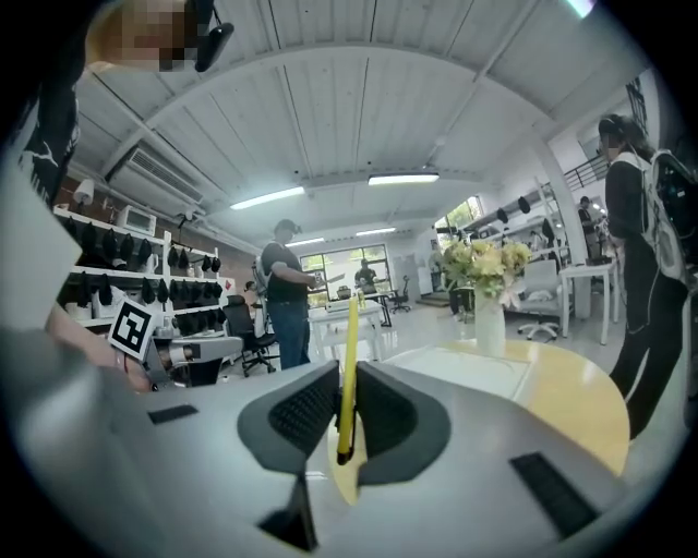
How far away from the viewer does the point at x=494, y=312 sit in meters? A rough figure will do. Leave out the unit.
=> 0.3
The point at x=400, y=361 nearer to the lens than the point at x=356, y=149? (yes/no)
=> Yes
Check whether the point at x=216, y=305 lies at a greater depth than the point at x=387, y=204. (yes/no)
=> No
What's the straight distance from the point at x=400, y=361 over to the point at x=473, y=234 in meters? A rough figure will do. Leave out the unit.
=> 3.7
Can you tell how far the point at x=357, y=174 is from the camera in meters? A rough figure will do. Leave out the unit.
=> 2.5
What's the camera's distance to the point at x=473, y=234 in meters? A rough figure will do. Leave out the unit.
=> 2.9
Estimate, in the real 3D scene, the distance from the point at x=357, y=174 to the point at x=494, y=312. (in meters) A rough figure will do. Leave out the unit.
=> 3.0
